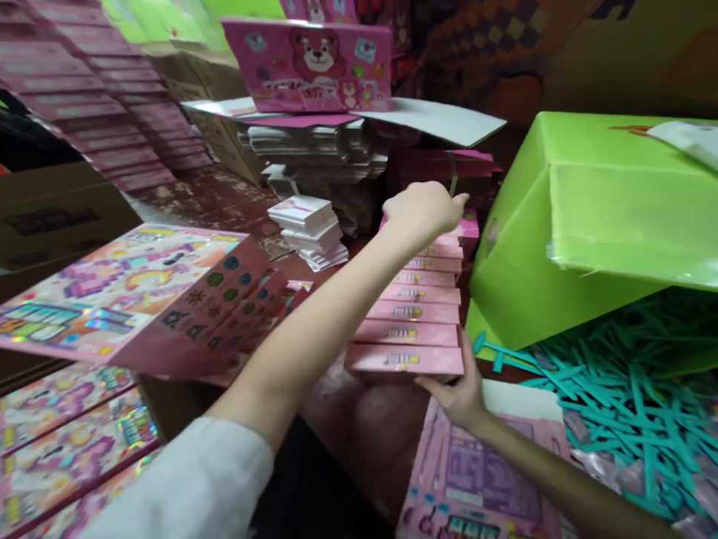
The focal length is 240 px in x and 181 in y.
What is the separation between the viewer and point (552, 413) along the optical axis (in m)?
0.31

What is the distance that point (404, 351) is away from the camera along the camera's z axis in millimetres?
268

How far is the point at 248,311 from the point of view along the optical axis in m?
0.32

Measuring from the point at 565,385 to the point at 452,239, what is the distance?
0.36 meters

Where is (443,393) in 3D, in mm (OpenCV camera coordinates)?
(102, 197, 274)

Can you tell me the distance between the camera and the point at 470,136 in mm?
360

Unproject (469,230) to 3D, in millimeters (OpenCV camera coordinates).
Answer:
(246, -116, 494)

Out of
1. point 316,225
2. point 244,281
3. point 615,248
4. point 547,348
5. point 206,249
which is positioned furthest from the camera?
point 316,225

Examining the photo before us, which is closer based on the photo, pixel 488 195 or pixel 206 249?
pixel 206 249

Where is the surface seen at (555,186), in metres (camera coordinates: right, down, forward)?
(0.183, -0.103, 0.194)

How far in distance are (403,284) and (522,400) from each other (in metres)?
0.31

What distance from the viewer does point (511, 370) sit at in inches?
14.65

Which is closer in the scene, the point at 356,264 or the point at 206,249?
the point at 356,264

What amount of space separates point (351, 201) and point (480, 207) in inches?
12.58

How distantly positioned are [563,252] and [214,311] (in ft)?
1.09

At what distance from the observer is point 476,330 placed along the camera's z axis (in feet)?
1.41

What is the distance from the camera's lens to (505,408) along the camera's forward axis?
33.0cm

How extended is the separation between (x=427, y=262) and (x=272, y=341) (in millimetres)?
251

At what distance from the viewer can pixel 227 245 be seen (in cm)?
28.4

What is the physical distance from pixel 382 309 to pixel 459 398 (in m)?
0.17

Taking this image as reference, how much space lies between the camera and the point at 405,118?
1.271ft

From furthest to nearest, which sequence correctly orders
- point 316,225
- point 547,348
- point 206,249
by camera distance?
point 316,225 → point 547,348 → point 206,249
